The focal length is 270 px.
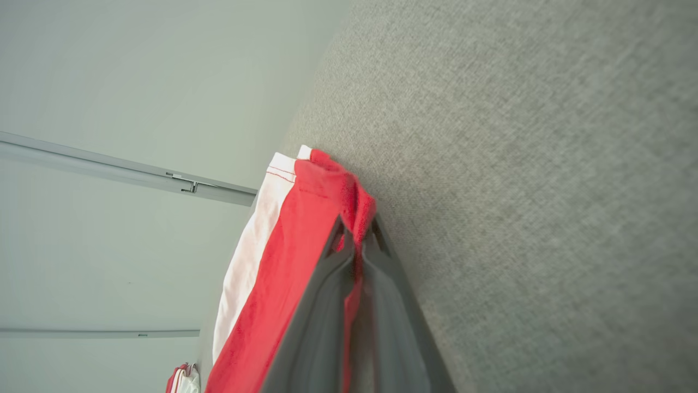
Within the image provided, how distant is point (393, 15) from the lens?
0.476ft

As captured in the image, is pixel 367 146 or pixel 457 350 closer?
pixel 457 350

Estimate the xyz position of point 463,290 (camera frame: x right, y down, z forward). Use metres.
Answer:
(0.036, 0.030, 0.083)

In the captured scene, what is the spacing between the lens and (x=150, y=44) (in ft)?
1.502

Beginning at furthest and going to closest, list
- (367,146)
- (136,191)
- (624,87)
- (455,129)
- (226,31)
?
(136,191) → (226,31) → (367,146) → (455,129) → (624,87)

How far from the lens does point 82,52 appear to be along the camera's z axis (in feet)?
1.430

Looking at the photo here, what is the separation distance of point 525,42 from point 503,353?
0.093m

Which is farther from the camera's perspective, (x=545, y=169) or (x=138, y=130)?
(x=138, y=130)

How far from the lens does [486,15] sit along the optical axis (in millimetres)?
97

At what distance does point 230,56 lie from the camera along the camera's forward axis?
50.5cm

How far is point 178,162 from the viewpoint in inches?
25.27

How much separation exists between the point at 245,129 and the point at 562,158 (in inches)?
25.36

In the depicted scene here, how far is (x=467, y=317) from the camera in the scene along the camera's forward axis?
80 millimetres

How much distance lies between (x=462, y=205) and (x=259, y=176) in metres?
0.704

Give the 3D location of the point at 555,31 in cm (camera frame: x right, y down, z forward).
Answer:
(6.2, -4.9, 7.7)

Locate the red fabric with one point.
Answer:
(294, 256)

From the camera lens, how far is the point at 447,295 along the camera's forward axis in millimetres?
87
